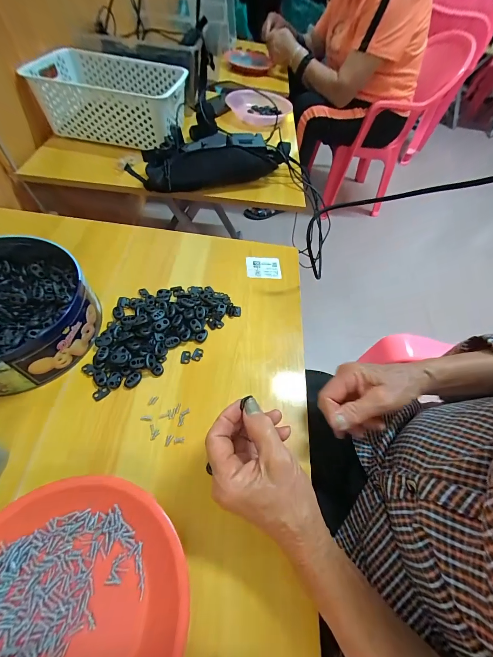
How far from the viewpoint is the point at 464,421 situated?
28.1 centimetres

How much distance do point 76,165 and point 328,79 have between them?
874mm

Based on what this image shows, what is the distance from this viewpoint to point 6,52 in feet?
1.681

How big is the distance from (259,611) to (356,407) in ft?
0.655

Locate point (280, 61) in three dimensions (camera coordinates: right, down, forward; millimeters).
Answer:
(128, -1008, 1027)

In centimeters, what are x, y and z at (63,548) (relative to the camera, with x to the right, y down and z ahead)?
(-16.5, 19.8, 24.5)

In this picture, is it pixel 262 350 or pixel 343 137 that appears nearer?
pixel 262 350

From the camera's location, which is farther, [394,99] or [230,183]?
[394,99]

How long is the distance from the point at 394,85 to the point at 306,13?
1.212 m

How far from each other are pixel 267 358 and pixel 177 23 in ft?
3.420

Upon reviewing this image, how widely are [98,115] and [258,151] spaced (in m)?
0.362

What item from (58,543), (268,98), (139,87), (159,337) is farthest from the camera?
(268,98)

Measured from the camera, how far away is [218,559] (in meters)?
0.257

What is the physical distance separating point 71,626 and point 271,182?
73.3 centimetres

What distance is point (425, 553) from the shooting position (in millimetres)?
234

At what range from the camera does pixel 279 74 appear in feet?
3.553

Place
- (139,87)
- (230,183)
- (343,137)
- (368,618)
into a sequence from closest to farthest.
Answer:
(368,618)
(230,183)
(139,87)
(343,137)

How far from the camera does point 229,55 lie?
3.404ft

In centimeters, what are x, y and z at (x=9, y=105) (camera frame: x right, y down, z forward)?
(-51.4, -48.5, 59.2)

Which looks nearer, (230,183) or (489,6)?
(230,183)

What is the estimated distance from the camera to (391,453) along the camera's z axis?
1.052ft

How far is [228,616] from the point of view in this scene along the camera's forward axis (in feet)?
0.767

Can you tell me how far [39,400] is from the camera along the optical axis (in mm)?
349
